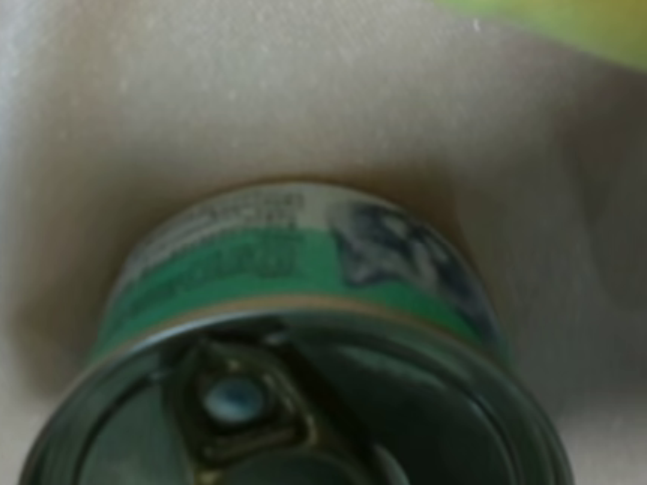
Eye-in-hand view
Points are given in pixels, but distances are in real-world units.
the point at (575, 173) / the point at (589, 347) distance: 3 centimeters
depth reading for the point at (98, 277): 13 centimeters
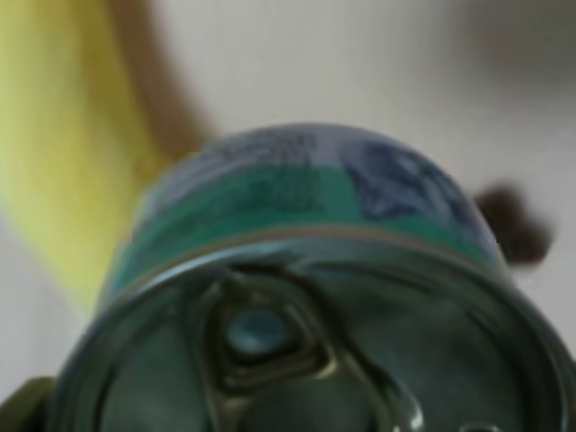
the point at (194, 415) / the point at (542, 138) distance: 17 centimeters
depth reading for the point at (542, 138): 24 centimeters
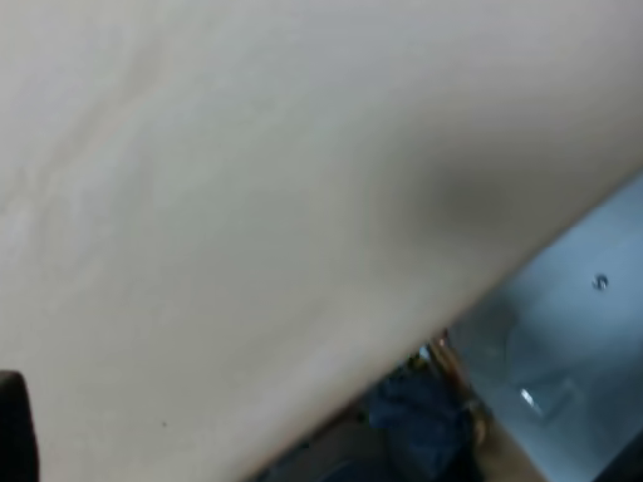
the point at (379, 181) / the point at (152, 172) distance: 8 centimeters
depth reading for the point at (393, 77): 28 centimeters
